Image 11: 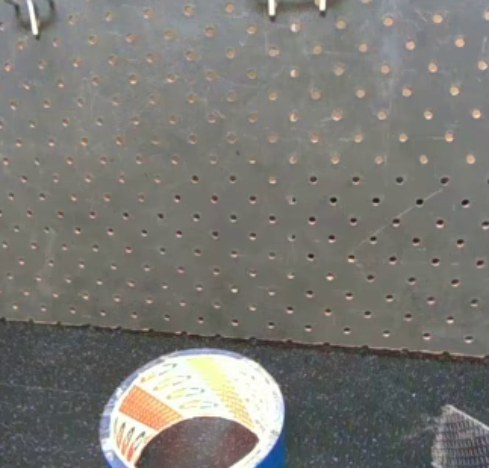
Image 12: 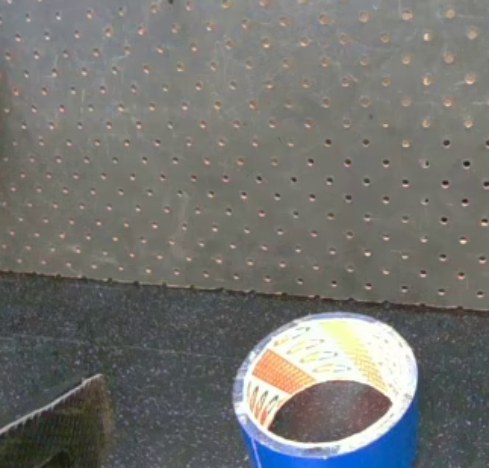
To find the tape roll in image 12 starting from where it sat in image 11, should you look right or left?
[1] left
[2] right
2
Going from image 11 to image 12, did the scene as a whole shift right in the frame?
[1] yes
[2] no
1
